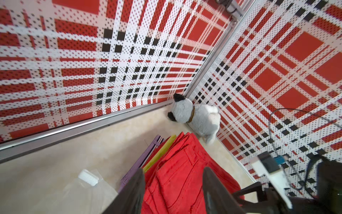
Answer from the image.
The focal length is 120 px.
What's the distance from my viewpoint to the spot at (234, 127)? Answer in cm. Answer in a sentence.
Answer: Measured from the camera, the spot at (234, 127) is 64.9 centimetres away.
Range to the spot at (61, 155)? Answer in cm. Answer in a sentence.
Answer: The distance from the camera to the spot at (61, 155) is 31.6 centimetres.
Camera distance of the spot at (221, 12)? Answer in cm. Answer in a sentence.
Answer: The estimated depth of the spot at (221, 12) from the camera is 45.1 centimetres.
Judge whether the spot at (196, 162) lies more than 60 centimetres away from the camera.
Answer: Nope
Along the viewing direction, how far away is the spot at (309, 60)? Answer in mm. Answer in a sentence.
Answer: In this image, the depth of the spot at (309, 60) is roughly 421 millimetres.
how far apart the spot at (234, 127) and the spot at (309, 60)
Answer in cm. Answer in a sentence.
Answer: The distance separating the spot at (234, 127) and the spot at (309, 60) is roughly 37.8 centimetres.
